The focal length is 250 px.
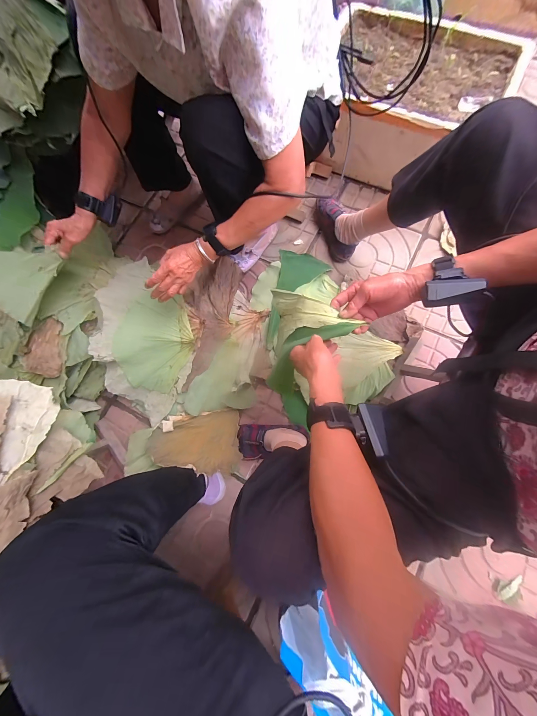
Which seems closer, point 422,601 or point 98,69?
point 422,601

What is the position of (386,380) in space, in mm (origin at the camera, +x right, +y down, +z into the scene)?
(320, 61, 681)

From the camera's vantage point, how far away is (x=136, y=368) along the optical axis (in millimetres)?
693

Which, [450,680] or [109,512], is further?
[109,512]

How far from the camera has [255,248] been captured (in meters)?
0.79

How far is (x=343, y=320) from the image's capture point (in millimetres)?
434

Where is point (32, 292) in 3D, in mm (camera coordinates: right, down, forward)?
(-549, -152, 586)

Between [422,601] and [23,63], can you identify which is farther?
[23,63]

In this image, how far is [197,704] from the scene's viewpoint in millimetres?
232

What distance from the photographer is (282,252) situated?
0.83 meters

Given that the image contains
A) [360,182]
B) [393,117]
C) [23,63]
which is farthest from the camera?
[360,182]

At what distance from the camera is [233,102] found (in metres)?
0.41

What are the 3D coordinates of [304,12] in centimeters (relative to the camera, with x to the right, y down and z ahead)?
(5.9, -56.9, 41.4)

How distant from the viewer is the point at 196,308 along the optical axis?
72.7 centimetres

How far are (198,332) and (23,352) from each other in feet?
1.47

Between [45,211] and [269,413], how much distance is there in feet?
3.20

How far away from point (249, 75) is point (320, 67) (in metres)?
0.26

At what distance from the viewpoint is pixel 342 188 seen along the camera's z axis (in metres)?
0.87

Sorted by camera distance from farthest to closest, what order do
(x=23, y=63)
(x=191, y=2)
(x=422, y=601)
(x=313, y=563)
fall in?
(x=23, y=63)
(x=191, y=2)
(x=313, y=563)
(x=422, y=601)

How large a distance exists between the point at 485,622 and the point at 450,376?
0.32m

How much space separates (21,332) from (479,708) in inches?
36.90

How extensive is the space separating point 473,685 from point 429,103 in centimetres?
108.8

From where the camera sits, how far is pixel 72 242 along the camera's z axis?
0.61 meters
